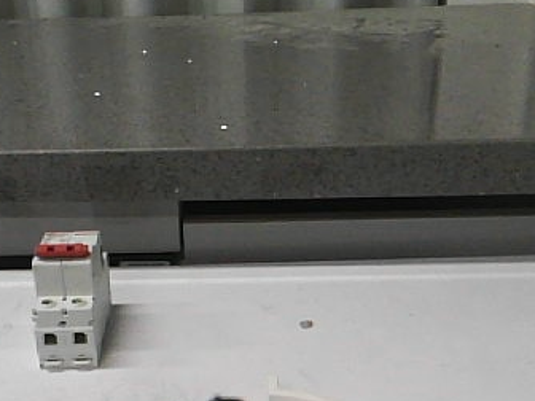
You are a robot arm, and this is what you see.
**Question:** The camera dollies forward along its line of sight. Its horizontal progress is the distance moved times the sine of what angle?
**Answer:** 68°

